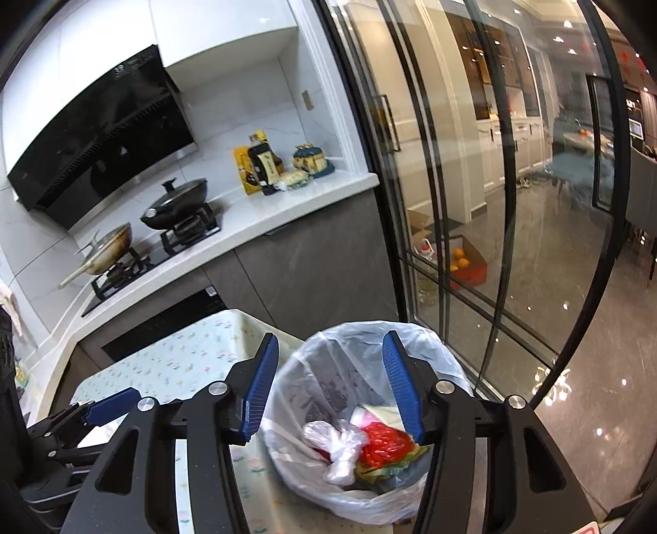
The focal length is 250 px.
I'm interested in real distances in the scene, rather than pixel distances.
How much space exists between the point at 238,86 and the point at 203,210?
0.687 metres

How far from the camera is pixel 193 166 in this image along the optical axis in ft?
3.404

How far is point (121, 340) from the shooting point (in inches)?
27.30

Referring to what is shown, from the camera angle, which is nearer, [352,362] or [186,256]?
[352,362]

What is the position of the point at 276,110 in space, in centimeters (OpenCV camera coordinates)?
(-27.0, -84.0, 107.1)

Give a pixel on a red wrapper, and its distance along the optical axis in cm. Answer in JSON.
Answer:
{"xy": [384, 446], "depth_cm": 31.7}

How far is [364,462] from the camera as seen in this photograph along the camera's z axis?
0.303 m

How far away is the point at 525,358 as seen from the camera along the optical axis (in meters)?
0.552

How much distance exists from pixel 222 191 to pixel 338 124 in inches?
27.32

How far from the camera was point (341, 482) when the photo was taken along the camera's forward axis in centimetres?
26.1

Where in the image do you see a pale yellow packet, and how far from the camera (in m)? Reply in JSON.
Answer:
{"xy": [384, 413], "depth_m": 0.372}

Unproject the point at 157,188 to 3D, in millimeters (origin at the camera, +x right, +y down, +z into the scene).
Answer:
(-865, -438, 1005)

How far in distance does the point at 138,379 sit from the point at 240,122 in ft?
3.836

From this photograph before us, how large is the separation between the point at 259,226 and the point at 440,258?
57.5 centimetres

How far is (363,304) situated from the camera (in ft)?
3.445

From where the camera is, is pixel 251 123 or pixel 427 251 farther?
pixel 251 123

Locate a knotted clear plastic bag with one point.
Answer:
(337, 448)

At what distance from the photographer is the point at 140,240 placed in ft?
3.516

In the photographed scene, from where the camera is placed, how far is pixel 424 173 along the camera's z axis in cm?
65.1

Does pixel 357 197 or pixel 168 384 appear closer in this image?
pixel 168 384
